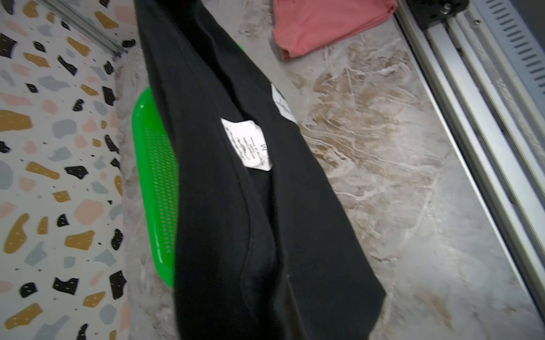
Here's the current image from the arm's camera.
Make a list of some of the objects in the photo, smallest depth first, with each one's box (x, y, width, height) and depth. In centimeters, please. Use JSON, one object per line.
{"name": "green plastic basket", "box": [132, 88, 46, 199], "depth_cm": 37.1}
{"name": "folded pink cloth", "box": [272, 0, 125, 60], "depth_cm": 39.1}

